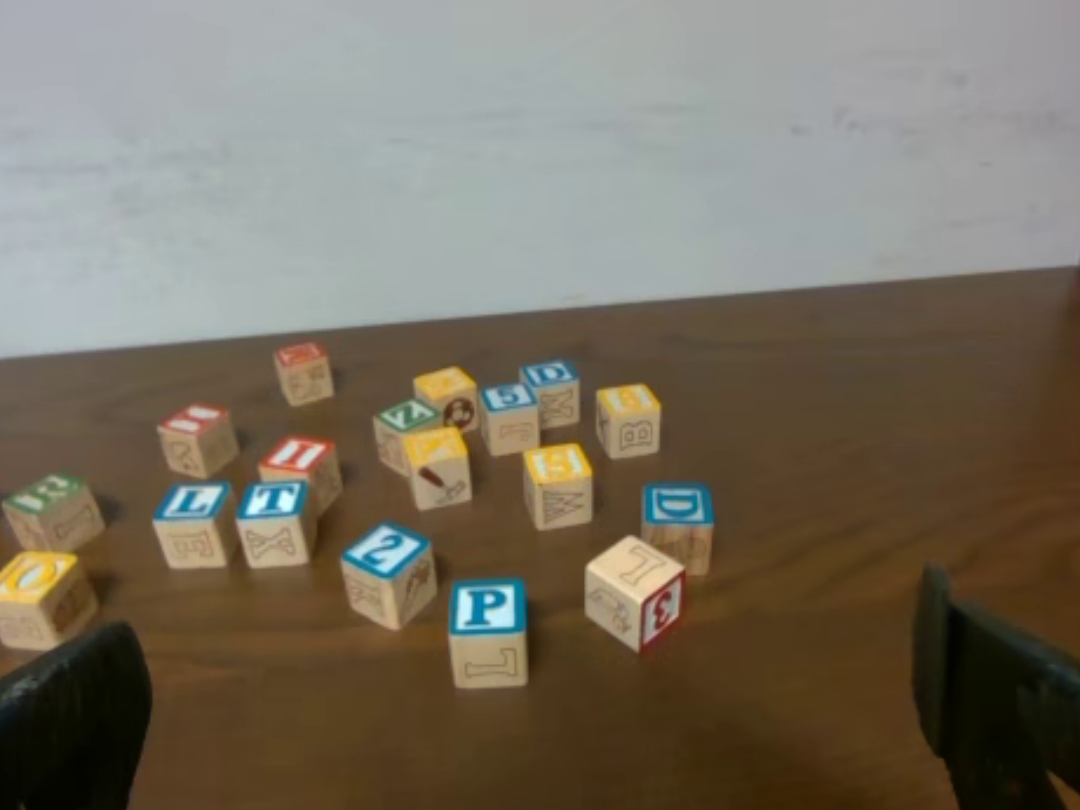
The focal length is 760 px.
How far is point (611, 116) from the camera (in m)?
0.564
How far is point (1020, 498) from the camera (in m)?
0.389
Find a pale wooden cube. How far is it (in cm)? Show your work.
Position in the image: (390, 562)
Edges: (356, 608), (425, 539)
Size in the image = sqrt((425 - 356)**2 + (608 - 539)**2) = 98 px
Actual size ~ 4.4 cm
Depth = focal length * actual size / size in the image = 760 * 4.4 / 98 = 34.1 cm
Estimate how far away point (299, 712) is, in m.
0.297
